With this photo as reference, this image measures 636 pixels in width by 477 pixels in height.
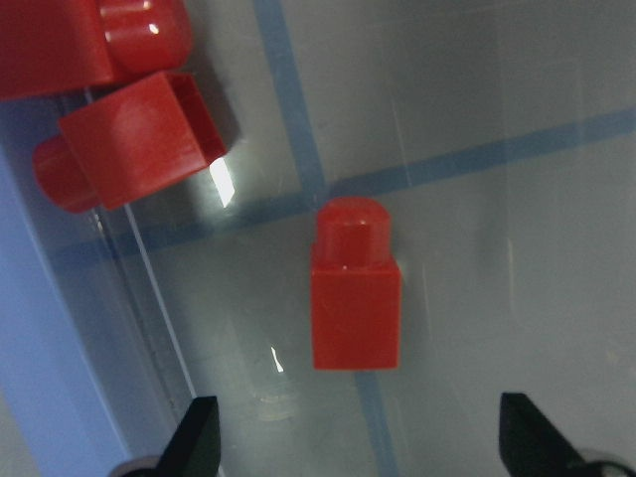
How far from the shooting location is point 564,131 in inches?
7.12

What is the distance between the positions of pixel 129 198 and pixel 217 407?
0.233ft

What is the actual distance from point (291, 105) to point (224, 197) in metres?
0.044

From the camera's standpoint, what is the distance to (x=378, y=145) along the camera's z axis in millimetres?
180

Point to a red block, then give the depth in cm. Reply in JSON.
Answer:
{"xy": [357, 297], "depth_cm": 15.7}

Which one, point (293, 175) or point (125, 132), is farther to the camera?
point (293, 175)

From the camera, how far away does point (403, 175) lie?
18.4 centimetres

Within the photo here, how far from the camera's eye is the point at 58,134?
0.486 feet

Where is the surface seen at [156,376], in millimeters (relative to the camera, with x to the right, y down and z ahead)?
(-72, 60, 203)

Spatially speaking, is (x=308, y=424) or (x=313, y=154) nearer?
(x=313, y=154)

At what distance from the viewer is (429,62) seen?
0.172m

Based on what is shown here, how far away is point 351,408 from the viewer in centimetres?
21.5

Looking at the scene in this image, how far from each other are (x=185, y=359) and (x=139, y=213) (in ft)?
0.222

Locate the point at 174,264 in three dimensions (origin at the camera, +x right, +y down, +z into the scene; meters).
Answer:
(-0.061, 0.010, 0.191)

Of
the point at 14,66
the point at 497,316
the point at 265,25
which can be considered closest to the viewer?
the point at 14,66

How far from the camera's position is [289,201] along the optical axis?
18.5 centimetres

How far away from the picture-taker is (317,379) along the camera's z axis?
0.210 metres

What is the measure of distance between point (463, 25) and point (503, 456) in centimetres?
14.8
